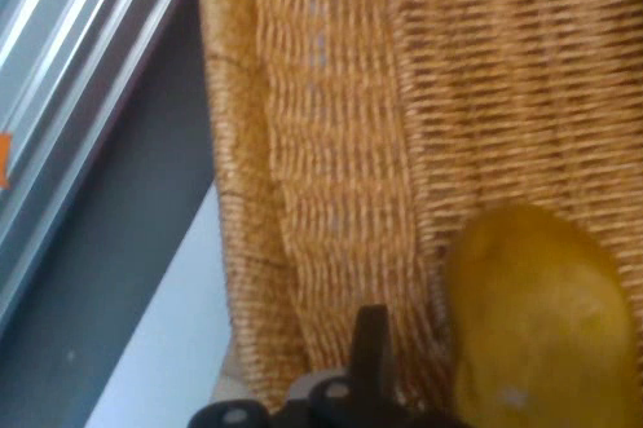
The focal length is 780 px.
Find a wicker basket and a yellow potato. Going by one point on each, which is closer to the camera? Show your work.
Wicker basket: pixel (415, 74), depth ≈ 29.4 cm
Yellow potato: pixel (538, 307), depth ≈ 22.3 cm
Compare the depths: 22.3 < 29.4
Closer: yellow potato
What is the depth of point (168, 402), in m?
0.300
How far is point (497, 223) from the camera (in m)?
0.245
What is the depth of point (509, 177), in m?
0.277
